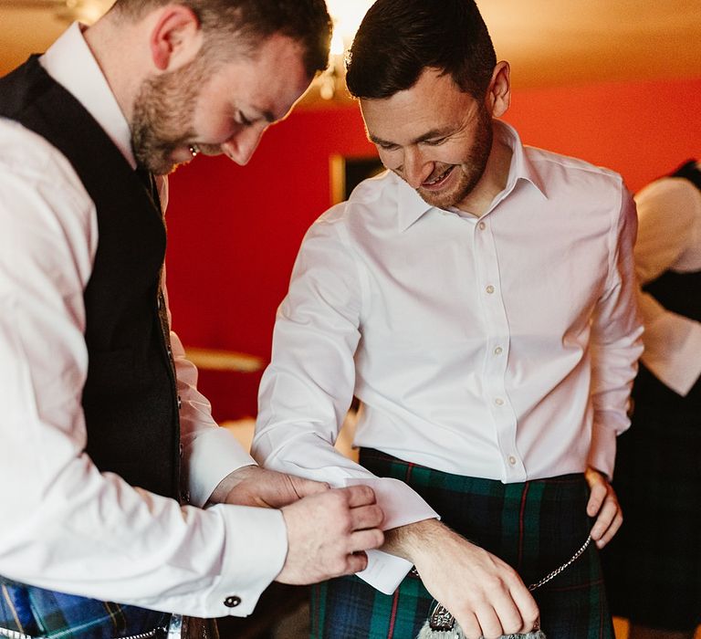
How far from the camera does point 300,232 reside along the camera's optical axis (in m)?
6.57

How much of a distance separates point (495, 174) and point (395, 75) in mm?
324

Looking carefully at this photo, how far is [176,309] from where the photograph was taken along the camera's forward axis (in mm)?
7078

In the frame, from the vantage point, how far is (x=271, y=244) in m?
6.69

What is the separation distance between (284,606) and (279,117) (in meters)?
2.20

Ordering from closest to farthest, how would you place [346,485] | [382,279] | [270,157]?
[346,485]
[382,279]
[270,157]

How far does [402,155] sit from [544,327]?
0.40 meters

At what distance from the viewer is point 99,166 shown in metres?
0.87

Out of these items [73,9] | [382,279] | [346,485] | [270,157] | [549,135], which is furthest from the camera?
[270,157]

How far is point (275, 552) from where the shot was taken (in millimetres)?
902

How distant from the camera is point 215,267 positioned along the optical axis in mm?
6945

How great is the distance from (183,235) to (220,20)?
6.19 metres

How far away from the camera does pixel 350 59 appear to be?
133 centimetres

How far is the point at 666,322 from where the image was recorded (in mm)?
2184

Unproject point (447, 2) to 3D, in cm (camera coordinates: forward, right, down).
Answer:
(130, 16, -53)

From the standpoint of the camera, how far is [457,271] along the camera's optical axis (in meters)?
1.40

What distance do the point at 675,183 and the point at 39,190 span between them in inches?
70.4

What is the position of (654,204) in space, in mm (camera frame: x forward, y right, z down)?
(2105, 821, -309)

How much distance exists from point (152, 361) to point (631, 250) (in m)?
1.04

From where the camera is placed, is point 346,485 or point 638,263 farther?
point 638,263

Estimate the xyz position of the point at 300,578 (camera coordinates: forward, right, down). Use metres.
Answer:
(0.93, -0.06, 0.31)

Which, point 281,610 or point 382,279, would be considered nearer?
point 382,279

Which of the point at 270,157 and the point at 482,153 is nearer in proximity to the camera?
the point at 482,153
